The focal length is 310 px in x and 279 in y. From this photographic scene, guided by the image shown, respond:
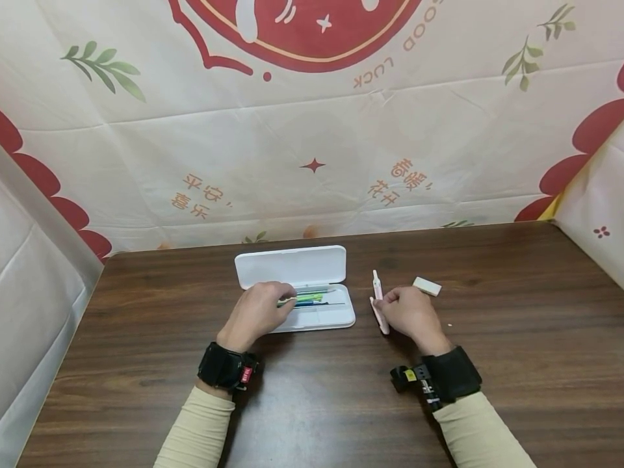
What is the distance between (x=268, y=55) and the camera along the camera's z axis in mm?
393

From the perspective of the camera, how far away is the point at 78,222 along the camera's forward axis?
0.59m

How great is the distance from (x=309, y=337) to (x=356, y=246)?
25.0 cm

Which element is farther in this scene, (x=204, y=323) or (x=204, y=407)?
(x=204, y=323)

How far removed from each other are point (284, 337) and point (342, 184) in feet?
1.07

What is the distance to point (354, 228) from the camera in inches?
27.67

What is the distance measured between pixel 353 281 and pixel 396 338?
0.13m

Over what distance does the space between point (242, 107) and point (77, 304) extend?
565 mm

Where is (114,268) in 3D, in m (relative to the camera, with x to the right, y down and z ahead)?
(-0.448, 0.088, 0.645)

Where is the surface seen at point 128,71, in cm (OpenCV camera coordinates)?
(-24.0, -23.9, 37.4)

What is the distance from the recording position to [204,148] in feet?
1.58

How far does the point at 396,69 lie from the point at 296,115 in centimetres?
14.8

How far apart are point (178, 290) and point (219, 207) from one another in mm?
210

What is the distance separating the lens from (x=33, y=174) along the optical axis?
1.577 ft

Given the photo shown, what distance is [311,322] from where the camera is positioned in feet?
1.82

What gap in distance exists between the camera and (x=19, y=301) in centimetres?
43.0

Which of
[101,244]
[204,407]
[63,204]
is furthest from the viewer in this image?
[101,244]

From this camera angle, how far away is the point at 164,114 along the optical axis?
423 mm

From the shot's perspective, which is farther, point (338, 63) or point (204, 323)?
point (204, 323)

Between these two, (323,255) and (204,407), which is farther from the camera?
(323,255)

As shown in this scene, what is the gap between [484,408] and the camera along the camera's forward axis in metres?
0.39

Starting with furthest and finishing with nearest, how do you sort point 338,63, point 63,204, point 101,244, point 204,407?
point 101,244 > point 63,204 > point 338,63 > point 204,407

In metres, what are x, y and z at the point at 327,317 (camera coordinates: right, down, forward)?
(0.026, 0.165, 0.561)
